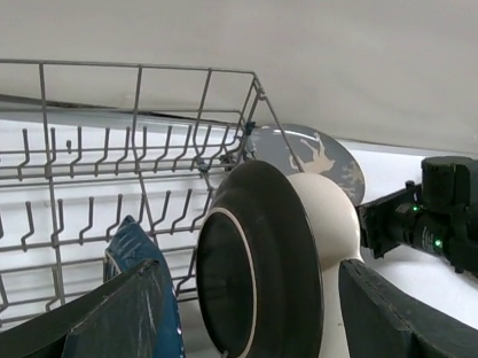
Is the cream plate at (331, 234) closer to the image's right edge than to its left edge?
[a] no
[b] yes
b
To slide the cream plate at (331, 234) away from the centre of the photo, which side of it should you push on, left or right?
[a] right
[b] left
b
